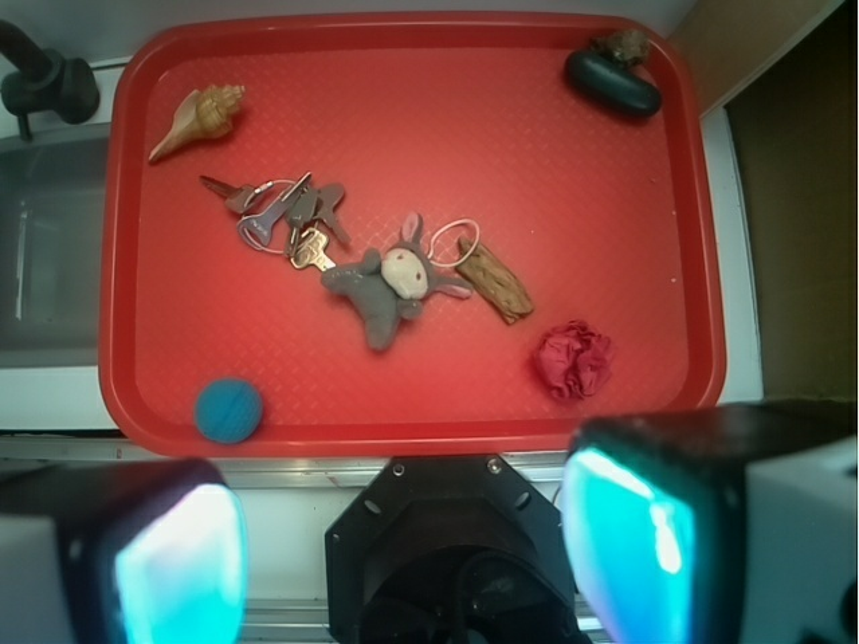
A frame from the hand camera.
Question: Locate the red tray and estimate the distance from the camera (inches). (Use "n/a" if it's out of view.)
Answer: (537, 160), 12.4 inches

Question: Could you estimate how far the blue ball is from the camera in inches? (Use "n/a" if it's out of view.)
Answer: ~10.8 inches

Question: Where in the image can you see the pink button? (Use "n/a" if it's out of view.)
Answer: n/a

